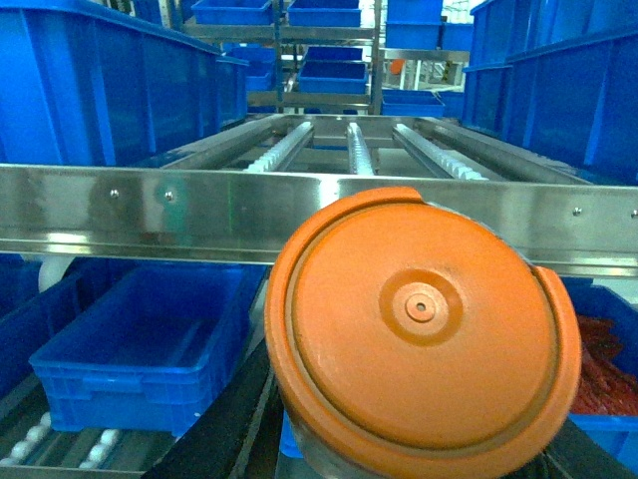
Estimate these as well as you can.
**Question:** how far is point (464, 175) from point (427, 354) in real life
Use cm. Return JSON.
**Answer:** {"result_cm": 55.0}

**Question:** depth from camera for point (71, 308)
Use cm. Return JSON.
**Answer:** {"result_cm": 104.5}

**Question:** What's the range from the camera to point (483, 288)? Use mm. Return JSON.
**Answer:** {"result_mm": 65}

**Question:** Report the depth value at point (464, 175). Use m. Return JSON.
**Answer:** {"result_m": 0.569}

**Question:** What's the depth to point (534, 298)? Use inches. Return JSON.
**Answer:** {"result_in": 2.6}

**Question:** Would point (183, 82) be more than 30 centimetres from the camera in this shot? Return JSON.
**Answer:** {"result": true}

